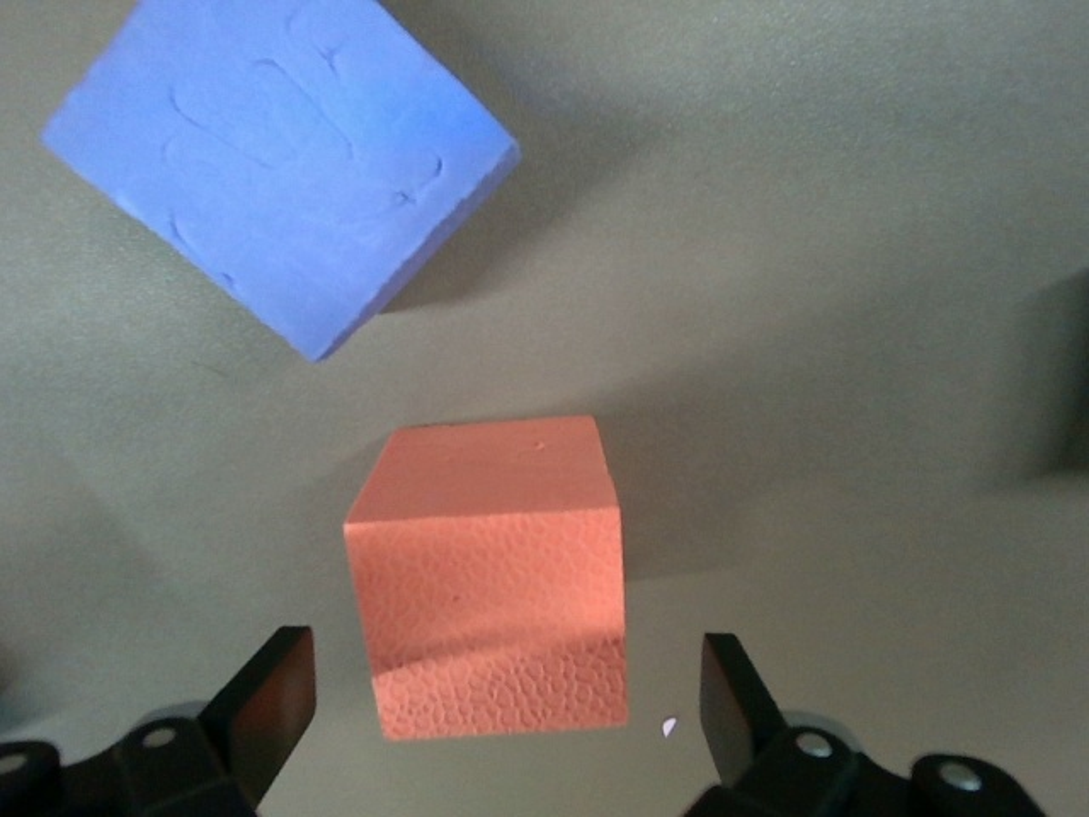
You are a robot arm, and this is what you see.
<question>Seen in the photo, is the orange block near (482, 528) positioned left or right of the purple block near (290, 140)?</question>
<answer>right</answer>
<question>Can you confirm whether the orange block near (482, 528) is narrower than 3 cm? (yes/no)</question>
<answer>No.</answer>
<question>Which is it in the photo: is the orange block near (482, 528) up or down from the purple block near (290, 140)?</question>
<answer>down</answer>
